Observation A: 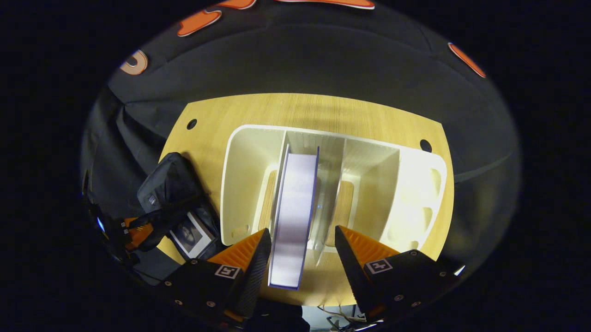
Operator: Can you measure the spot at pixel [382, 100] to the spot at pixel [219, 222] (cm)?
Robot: I'd say 62.1 centimetres.
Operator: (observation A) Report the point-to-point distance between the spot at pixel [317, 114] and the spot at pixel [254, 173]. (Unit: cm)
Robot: About 25.6 centimetres apart.
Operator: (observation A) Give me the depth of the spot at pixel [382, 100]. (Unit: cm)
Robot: Roughly 34.1 centimetres from the viewpoint.
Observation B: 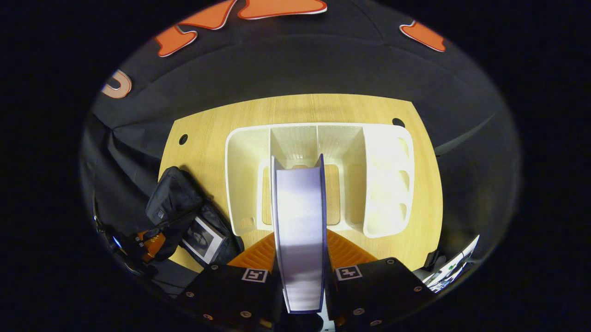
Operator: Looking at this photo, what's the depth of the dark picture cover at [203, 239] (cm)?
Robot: It's about 35.2 centimetres away.
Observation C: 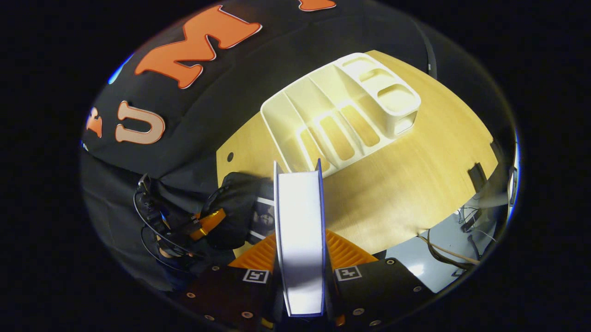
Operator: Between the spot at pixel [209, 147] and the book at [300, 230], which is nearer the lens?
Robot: The book at [300, 230], I think.
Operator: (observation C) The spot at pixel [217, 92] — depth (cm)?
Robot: Approximately 44.2 centimetres.
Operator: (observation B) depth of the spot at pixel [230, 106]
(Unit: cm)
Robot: The depth is 48.6 centimetres.
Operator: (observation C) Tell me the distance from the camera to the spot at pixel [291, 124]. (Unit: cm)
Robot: Close to 47.9 centimetres.
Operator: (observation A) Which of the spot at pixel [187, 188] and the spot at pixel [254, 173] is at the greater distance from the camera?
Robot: The spot at pixel [187, 188].
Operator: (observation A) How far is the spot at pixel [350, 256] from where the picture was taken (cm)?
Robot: I'd estimate 9.2 centimetres.
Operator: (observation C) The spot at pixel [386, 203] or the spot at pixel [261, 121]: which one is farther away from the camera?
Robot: The spot at pixel [261, 121] is the more distant one.
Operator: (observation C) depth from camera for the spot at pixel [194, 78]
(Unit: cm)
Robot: Around 31.6 centimetres.
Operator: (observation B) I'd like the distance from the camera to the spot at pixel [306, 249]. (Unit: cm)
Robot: It's roughly 9.5 centimetres from the lens.
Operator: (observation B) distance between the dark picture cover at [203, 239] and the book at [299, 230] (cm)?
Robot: Somewhere around 43.7 centimetres.
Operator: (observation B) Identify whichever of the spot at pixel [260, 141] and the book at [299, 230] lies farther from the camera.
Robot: Probably the spot at pixel [260, 141].
